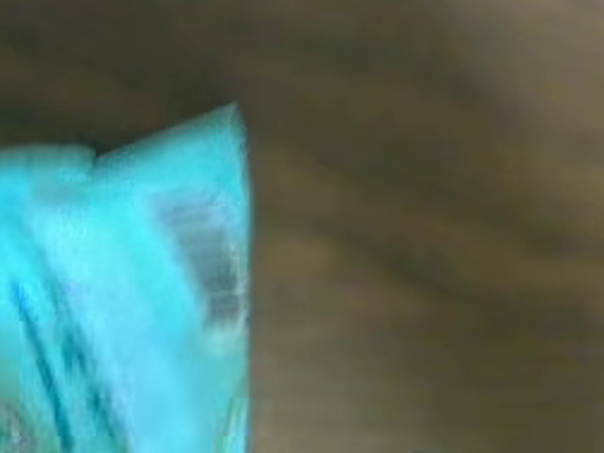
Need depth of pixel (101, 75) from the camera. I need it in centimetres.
14.0 centimetres
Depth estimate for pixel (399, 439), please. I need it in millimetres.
178 millimetres
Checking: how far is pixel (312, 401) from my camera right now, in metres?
0.166 metres
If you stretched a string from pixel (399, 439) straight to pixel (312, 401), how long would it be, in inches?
1.0 inches
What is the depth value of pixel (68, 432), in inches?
4.5 inches
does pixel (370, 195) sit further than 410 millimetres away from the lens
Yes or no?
No
